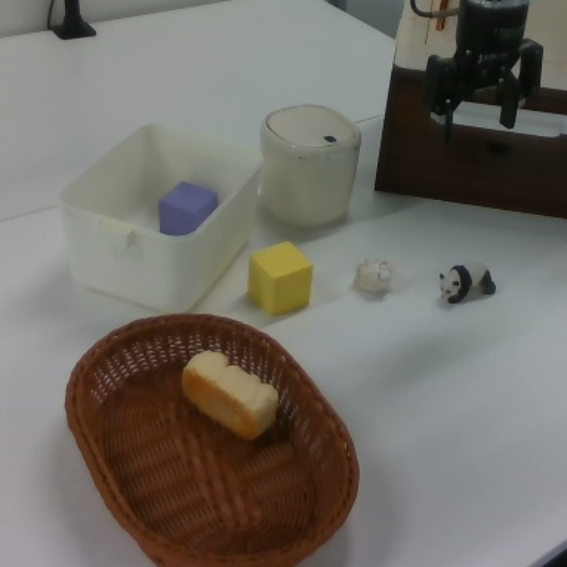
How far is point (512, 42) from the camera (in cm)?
97.6
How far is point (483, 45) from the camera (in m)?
0.974
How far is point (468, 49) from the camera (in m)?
0.987
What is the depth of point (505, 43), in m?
0.973
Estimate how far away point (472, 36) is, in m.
0.976
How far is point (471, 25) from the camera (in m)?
0.972
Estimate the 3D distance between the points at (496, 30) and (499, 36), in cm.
0.8
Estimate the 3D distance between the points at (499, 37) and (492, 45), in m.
0.011
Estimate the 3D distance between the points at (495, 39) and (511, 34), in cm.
1.8
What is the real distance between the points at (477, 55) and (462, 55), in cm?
1.7
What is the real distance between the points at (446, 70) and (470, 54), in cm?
3.4
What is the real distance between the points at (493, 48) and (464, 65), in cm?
4.0
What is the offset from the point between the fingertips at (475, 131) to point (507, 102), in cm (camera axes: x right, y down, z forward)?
3.8, -3.4, 0.5
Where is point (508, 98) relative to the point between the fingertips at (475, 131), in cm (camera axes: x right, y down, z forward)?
3.9, -3.9, 0.1
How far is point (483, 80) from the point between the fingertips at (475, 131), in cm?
7.3
